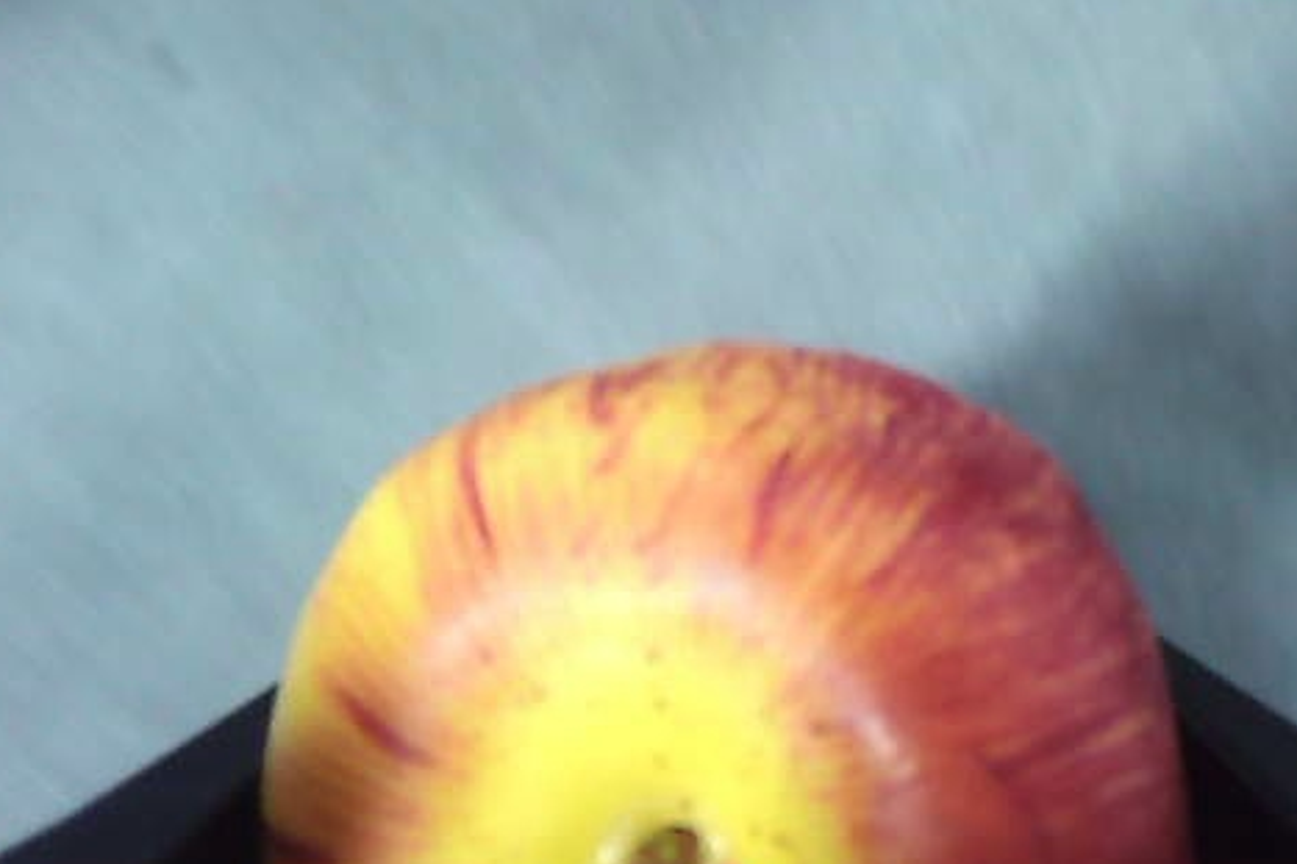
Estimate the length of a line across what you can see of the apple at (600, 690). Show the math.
True span ≈ 5.9 cm
Endpoints: (279, 690), (1165, 690)
Span in the image = 1165 - 279 = 886 px
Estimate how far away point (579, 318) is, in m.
0.273
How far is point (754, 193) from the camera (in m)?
0.275
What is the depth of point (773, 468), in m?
0.077
